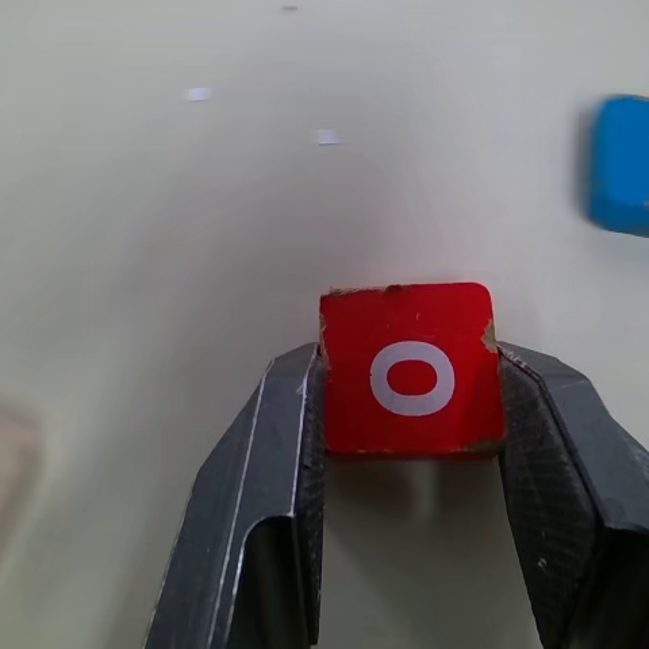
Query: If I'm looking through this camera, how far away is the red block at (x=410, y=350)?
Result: 3.7 inches
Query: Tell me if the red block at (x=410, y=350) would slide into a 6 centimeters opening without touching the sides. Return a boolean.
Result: True
